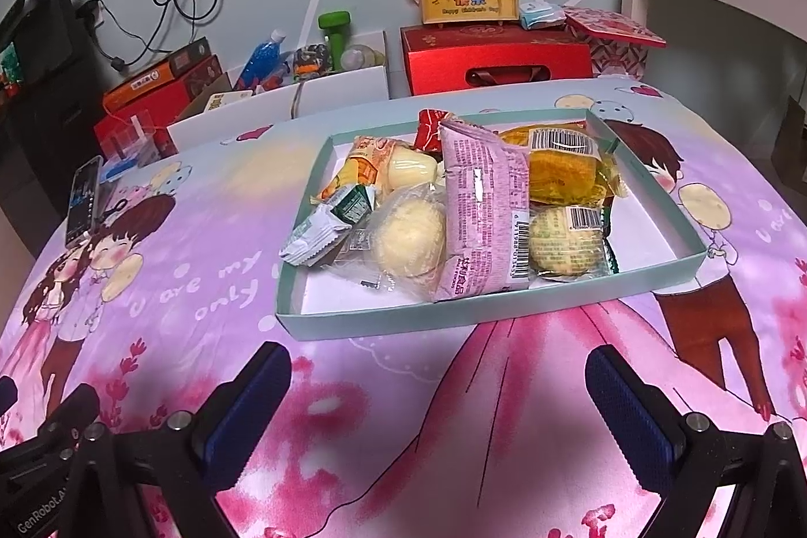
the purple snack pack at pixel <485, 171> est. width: 0.045 m
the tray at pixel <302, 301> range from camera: 0.239 m
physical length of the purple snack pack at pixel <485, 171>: 0.093 m
